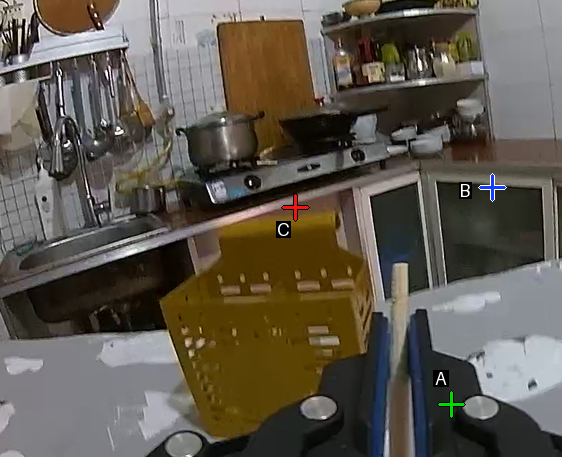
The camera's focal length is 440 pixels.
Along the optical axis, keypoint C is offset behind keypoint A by 1.33 meters.
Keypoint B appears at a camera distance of 1.35 meters.
